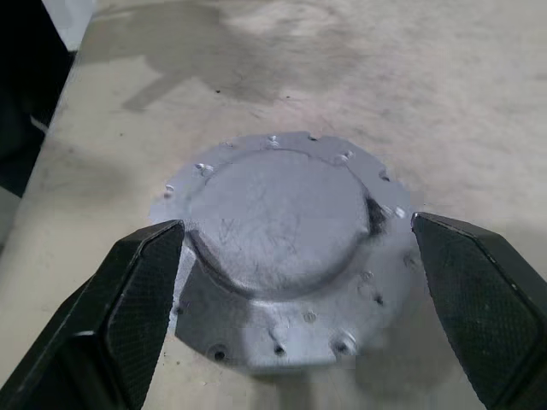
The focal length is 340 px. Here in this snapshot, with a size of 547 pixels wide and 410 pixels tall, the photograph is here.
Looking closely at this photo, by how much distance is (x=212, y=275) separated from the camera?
0.327 feet

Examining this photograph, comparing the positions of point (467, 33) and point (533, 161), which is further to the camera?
point (467, 33)

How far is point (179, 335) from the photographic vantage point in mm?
94

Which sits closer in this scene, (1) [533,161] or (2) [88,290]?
(2) [88,290]

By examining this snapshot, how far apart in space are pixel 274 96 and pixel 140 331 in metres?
0.17

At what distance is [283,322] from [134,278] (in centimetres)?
4.4

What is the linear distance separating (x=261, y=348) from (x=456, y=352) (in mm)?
48

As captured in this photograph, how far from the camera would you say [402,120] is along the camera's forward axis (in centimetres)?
18.4

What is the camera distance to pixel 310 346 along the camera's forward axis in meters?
0.09

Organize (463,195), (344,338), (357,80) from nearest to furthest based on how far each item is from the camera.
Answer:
(344,338) < (463,195) < (357,80)

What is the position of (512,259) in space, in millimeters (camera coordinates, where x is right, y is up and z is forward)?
(50, -11, 68)

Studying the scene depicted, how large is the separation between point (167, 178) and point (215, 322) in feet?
0.32

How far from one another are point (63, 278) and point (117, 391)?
10.2 cm

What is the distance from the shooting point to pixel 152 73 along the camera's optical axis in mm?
226

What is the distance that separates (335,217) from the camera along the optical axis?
0.10 metres

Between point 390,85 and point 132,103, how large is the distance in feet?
0.52

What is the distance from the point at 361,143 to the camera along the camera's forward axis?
17.6cm

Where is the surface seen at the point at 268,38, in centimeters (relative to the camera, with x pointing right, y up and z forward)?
(0.0, 12.1, 24.5)

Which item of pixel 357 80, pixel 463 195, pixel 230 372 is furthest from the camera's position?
pixel 357 80

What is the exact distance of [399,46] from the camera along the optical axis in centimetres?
22.9

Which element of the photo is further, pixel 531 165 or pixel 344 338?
pixel 531 165

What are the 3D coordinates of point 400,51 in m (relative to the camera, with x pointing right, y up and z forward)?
(0.088, 0.102, 0.224)

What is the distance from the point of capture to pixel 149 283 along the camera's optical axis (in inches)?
2.96
